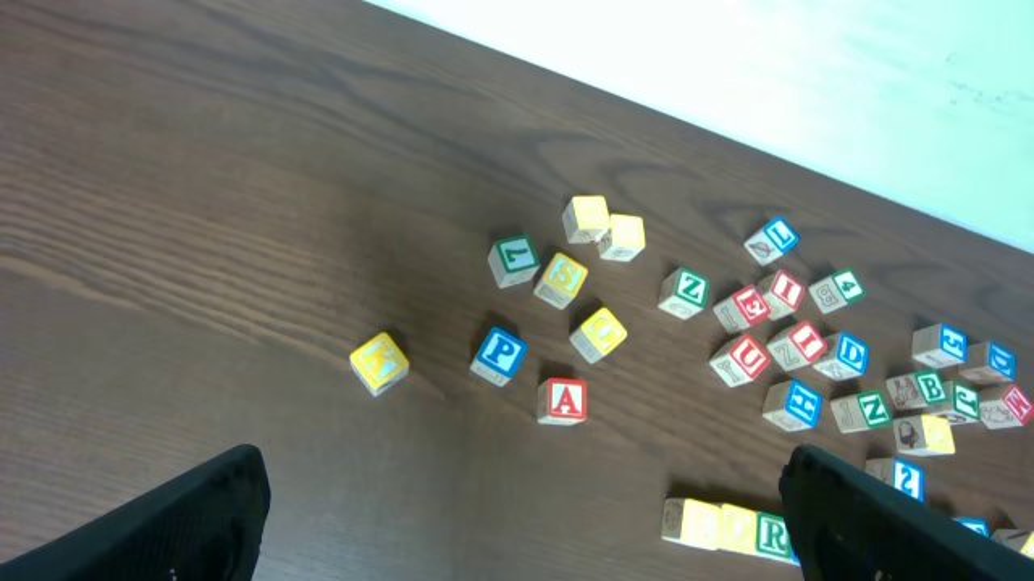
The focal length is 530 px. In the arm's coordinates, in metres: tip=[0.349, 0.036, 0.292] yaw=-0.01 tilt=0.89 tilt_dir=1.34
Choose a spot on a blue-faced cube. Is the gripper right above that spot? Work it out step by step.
Blue-faced cube: at (496, 362)
Where the gripper would land: (405, 505)
Offset right in the picture ≈ 0.054 m
Offset up in the picture ≈ 0.097 m
Picture right, in the arm's axes = (cos(yaw), sin(yaw)) = (cos(-0.01), sin(-0.01)) = (1.000, -0.010)
Picture up, in the arm's axes = (-sin(yaw), cos(yaw)) = (0.010, 1.000)
Move = offset right × picture right + offset up × picture up = 0.054 × (1.000, -0.010) + 0.097 × (0.010, 1.000) = (0.055, 0.096) m
Target = tip + move = (0.349, 0.036) + (0.055, 0.096) = (0.404, 0.132) m
Distance to move = √(0.055² + 0.096²) = 0.111 m
Lined up (within 0.02 m)? 0.111 ≥ 0.02, so no
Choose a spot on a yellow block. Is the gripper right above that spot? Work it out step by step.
Yellow block: at (737, 541)
Where the gripper would land: (405, 505)
Offset right in the picture ≈ 0.236 m
Offset up in the picture ≈ -0.024 m
Picture right, in the arm's axes = (cos(yaw), sin(yaw)) = (cos(-0.01), sin(-0.01)) = (1.000, -0.010)
Picture up, in the arm's axes = (-sin(yaw), cos(yaw)) = (0.010, 1.000)
Move = offset right × picture right + offset up × picture up = 0.236 × (1.000, -0.010) + (-0.024) × (0.010, 1.000) = (0.236, -0.026) m
Target = tip + move = (0.349, 0.036) + (0.236, -0.026) = (0.585, 0.010) m
Distance to move = √(0.236² + (-0.026)²) = 0.237 m
Lined up (within 0.02 m)? 0.237 ≥ 0.02, so no
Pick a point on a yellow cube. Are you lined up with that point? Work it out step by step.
Yellow cube: at (378, 360)
Where the gripper would land: (405, 505)
Offset right in the picture ≈ -0.028 m
Offset up in the picture ≈ 0.092 m
Picture right, in the arm's axes = (cos(yaw), sin(yaw)) = (cos(-0.01), sin(-0.01)) = (1.000, -0.010)
Picture up, in the arm's axes = (-sin(yaw), cos(yaw)) = (0.010, 1.000)
Move = offset right × picture right + offset up × picture up = -0.028 × (1.000, -0.010) + 0.092 × (0.010, 1.000) = (-0.027, 0.092) m
Target = tip + move = (0.349, 0.036) + (-0.027, 0.092) = (0.322, 0.128) m
Distance to move = √((-0.027)² + 0.092²) = 0.096 m
Lined up (within 0.02 m)? 0.096 ≥ 0.02, so no
